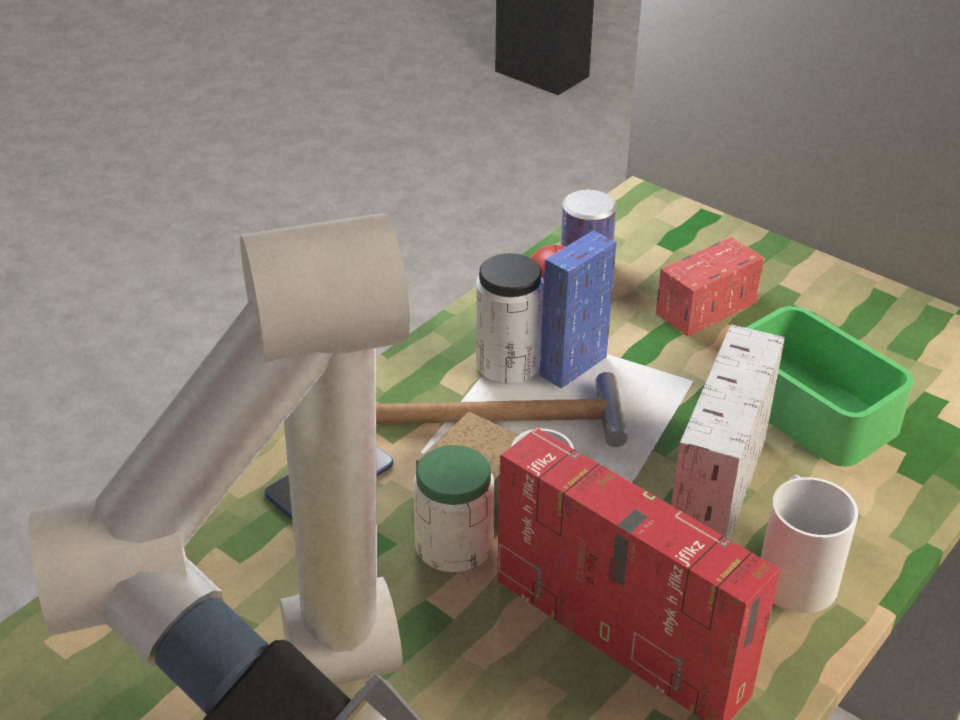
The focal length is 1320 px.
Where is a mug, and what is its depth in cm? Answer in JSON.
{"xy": [808, 553], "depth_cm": 132.8}
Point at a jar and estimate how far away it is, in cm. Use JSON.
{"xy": [509, 318], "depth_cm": 159.9}
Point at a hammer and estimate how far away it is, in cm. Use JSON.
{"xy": [520, 410], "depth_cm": 159.9}
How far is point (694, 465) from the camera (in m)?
1.36
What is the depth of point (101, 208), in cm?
364.8
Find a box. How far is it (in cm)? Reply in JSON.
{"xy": [709, 286], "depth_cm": 171.8}
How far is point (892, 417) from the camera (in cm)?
156.0
